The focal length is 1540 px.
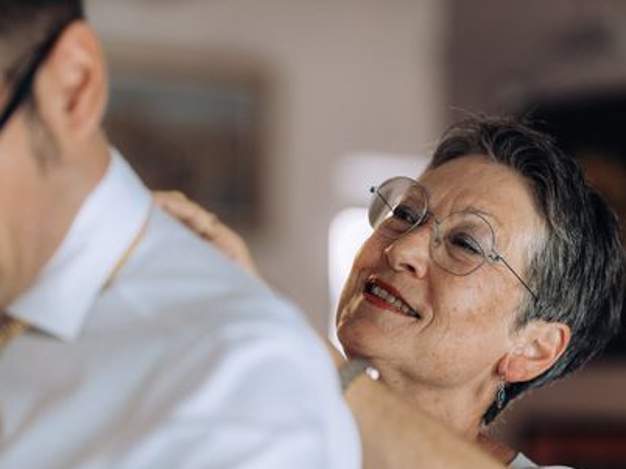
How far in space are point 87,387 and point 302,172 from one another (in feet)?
26.0

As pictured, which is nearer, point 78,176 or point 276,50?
point 78,176

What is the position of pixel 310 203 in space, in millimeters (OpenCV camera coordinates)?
(-14, -184, 9140)

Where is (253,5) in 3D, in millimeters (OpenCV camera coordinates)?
(-352, -1339, 9040)

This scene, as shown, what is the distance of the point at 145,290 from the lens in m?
1.27

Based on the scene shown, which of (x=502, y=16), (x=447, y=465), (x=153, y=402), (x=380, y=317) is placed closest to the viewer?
(x=153, y=402)

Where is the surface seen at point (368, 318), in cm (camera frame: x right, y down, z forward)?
(8, 12, 221)

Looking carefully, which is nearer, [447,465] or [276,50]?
[447,465]

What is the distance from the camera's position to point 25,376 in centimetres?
126

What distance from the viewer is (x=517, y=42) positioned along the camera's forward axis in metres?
7.98

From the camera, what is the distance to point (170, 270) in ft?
4.25

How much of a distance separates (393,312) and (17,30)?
1.12 meters

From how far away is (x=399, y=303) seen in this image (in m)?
2.23

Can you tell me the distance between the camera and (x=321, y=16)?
9.27 metres

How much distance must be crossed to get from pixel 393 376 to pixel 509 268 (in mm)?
237

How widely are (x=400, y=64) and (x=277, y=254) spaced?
1437mm

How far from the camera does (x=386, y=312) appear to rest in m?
2.21

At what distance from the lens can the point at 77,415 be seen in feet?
3.98

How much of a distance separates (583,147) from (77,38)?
646 centimetres

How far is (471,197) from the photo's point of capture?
7.50 ft

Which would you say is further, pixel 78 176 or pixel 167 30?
pixel 167 30

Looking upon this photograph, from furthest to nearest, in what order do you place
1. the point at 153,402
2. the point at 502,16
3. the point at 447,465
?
the point at 502,16 → the point at 447,465 → the point at 153,402

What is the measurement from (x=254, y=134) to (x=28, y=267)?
7.79 meters
